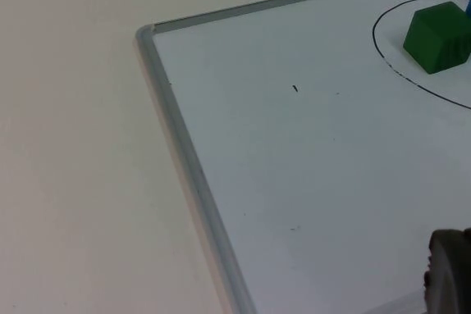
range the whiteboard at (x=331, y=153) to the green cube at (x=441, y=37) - 167 mm
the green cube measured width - 77 mm
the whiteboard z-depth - 471 mm
